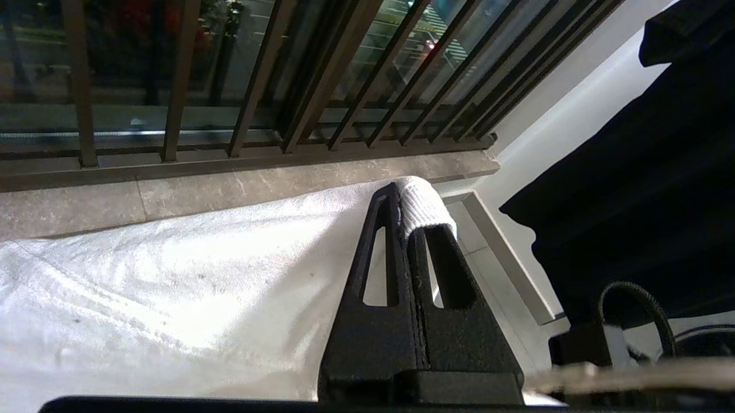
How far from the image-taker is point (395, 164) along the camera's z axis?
1.130 meters

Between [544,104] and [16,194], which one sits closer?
[16,194]

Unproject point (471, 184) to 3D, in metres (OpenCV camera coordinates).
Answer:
(0.424, -0.110, 1.543)

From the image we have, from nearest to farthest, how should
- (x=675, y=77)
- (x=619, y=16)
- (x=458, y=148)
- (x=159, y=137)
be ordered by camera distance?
(x=675, y=77) < (x=159, y=137) < (x=619, y=16) < (x=458, y=148)

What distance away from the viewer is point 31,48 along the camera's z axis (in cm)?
51.7

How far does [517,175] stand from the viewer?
55.86 inches

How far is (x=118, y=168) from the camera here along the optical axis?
2.247 feet

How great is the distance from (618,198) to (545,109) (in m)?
0.655

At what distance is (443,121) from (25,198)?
100.0cm

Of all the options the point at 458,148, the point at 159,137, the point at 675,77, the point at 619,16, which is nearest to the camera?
the point at 675,77

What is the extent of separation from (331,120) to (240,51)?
0.279m

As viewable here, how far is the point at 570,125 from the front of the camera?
4.005 ft

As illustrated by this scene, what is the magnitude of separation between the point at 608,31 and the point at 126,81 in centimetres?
117.1

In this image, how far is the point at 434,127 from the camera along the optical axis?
1.154m

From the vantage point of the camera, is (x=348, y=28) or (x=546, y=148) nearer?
(x=348, y=28)

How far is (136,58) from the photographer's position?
23.34 inches

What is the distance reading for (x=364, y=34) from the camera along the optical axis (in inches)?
28.18

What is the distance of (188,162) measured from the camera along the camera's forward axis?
29.62 inches

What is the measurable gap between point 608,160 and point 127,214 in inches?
34.90

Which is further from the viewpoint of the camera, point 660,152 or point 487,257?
point 487,257

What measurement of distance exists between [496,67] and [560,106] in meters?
0.347

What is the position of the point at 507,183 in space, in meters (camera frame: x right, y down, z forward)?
(0.543, -0.109, 1.456)

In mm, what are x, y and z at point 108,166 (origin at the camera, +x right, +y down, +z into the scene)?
(-475, -83, 674)
